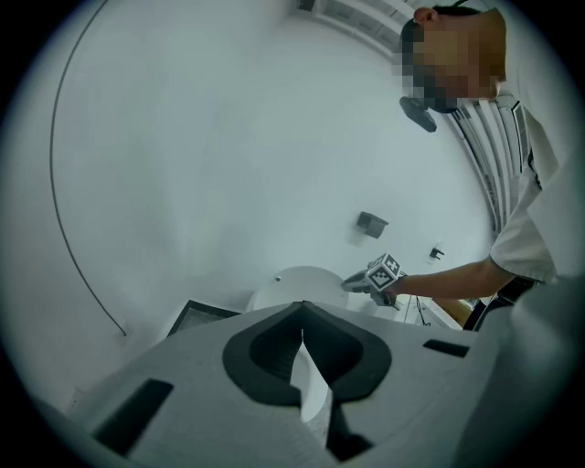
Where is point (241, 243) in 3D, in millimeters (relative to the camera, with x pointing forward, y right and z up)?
(800, -337, -59)

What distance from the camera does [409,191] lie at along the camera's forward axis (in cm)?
89.9

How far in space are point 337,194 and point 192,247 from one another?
0.97 meters

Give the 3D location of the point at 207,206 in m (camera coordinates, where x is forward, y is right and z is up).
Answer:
(0.703, -0.513, 0.160)

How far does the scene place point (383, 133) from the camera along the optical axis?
2.426ft

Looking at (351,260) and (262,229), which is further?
(351,260)

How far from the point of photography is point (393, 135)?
0.75m

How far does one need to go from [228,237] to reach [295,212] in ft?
1.42

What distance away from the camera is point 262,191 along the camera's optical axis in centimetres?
73.8

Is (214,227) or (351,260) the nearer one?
(214,227)

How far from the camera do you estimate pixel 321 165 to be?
2.457ft

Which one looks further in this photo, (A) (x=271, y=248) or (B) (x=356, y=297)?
(B) (x=356, y=297)

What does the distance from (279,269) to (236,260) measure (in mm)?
284

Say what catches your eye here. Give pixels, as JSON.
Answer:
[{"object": "toilet", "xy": [296, 283]}]

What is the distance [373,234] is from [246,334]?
935 mm

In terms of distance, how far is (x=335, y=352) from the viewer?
0.224 ft

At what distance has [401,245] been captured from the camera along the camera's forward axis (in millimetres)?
1034

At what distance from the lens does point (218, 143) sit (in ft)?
2.02
